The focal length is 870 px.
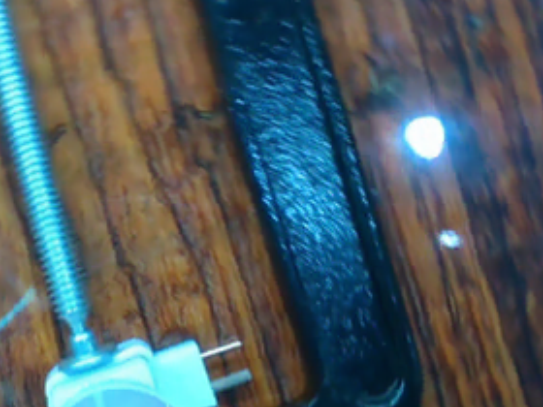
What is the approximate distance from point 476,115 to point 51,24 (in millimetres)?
179

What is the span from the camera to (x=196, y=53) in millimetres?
362

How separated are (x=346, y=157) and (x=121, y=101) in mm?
94

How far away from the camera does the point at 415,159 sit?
14.79 inches

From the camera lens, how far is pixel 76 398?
10.82 inches

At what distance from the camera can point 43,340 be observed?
0.349 metres

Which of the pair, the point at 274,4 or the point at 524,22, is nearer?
the point at 274,4

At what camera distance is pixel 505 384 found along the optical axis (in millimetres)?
380

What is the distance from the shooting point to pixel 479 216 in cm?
38.0

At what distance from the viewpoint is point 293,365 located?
1.201 ft

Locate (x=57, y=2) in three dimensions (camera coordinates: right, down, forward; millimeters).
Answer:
(-87, -82, 353)

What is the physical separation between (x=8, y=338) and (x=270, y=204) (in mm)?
120

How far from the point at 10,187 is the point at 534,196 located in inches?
8.51

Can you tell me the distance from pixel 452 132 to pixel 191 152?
108mm

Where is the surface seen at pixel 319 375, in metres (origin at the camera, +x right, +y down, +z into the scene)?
(0.019, 0.068, 0.353)

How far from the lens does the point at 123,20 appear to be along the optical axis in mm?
357

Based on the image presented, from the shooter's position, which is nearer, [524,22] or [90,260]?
[90,260]

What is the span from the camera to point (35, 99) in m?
0.351

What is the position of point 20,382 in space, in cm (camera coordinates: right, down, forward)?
(-10.2, 7.4, 34.7)
